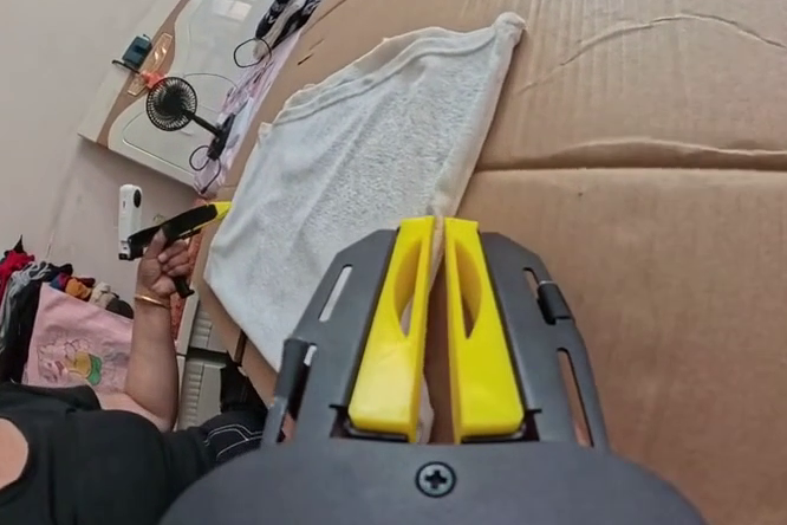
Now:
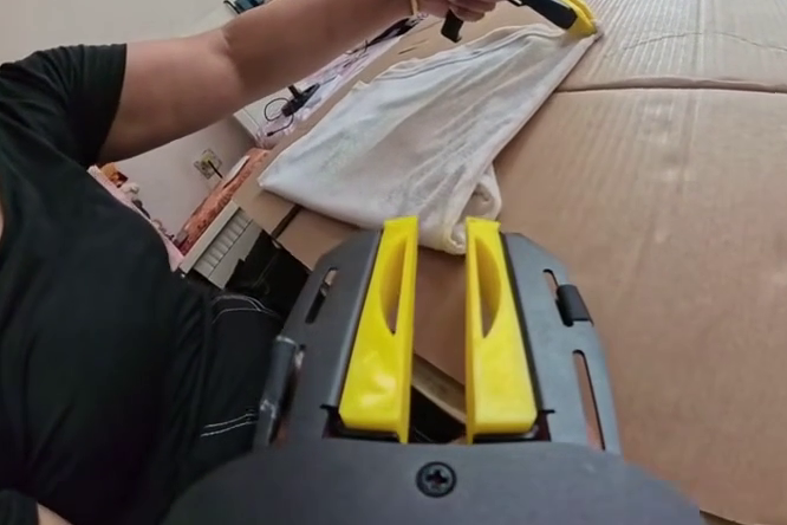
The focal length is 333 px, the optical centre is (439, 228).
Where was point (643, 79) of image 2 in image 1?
[603, 145]
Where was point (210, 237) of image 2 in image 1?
[192, 311]
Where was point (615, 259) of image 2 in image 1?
hidden
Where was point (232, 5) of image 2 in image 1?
[121, 63]
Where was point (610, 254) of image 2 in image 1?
hidden
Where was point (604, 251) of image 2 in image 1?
hidden
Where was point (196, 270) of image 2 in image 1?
[193, 346]
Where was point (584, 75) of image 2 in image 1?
[510, 132]
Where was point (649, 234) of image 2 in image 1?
hidden
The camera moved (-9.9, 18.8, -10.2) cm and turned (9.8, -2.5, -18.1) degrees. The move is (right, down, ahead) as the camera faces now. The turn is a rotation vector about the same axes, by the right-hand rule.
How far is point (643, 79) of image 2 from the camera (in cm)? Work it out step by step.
Match in image 1: (603, 145)
Lens distortion: too large to triangulate
Depth ≈ 31.9 cm
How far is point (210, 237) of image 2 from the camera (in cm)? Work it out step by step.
Match in image 1: (192, 311)
Lens distortion: too large to triangulate
Depth ≈ 135.9 cm
